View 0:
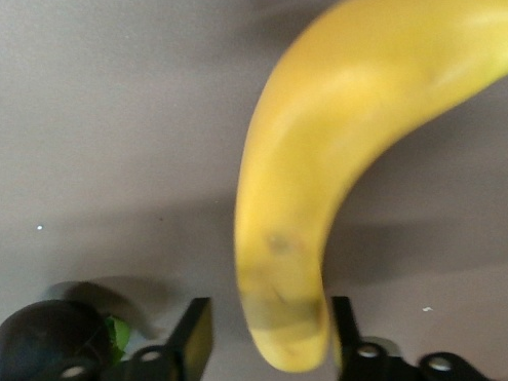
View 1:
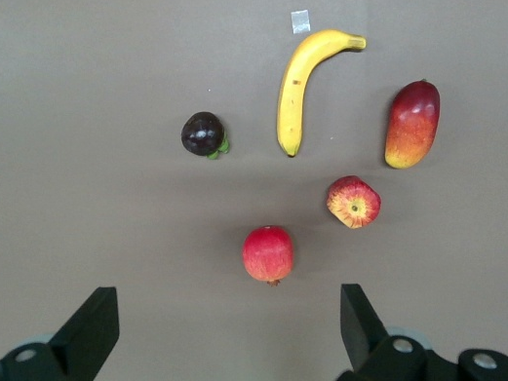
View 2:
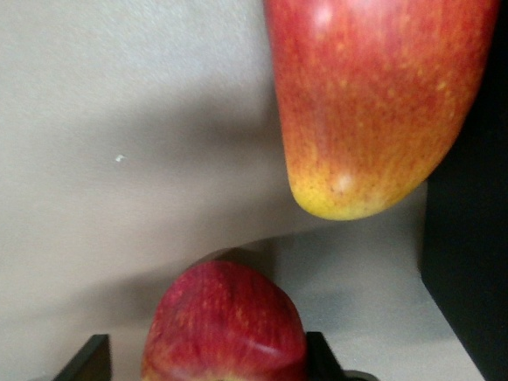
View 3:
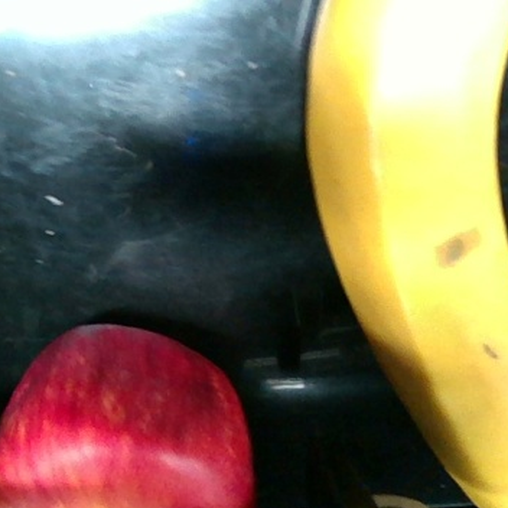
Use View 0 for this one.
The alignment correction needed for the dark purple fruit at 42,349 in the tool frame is 0.100 metres to the left and 0.017 metres down.
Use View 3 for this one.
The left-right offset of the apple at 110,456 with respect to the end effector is 0.005 metres to the left.
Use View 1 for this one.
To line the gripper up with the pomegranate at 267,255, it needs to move 0.026 metres to the right.
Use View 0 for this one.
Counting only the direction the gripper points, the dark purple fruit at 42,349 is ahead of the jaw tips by 0.005 metres.
